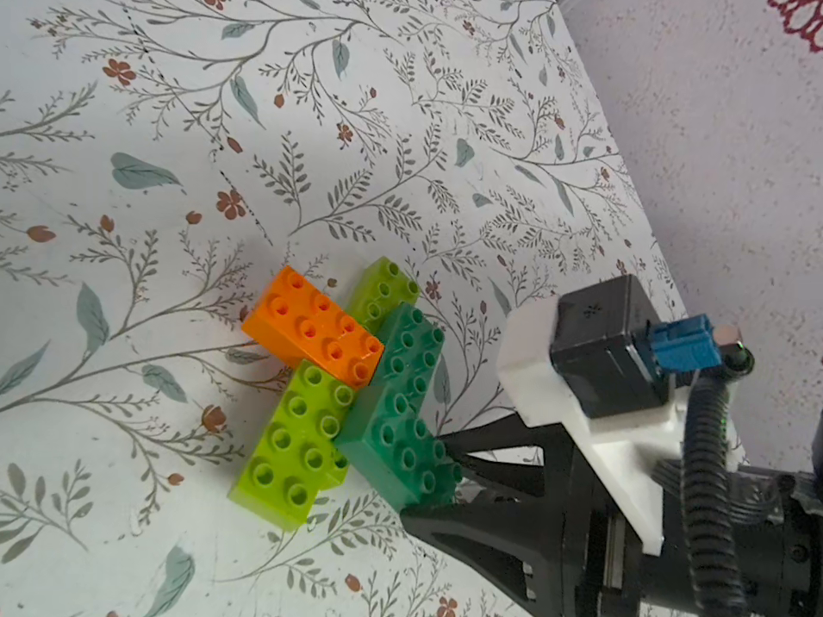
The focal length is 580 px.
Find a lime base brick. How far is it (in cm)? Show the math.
Pixel: (299, 465)
Edge pixels: (266, 429), (346, 472)
Span in the image = √((346 − 266)² + (472 − 429)²) = 91 px
Actual span ≈ 4.2 cm
Depth = focal length × actual span / span in the image = 580 × 4.2 / 91 = 26.8 cm
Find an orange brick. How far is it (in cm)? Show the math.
Pixel: (299, 325)
Edge pixels: (263, 295), (370, 380)
Span in the image = √((370 − 263)² + (380 − 295)²) = 137 px
Actual span ≈ 6.4 cm
Depth = focal length × actual span / span in the image = 580 × 6.4 / 137 = 27.1 cm
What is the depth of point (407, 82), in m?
0.446
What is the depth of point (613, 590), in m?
0.209
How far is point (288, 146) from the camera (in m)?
0.346
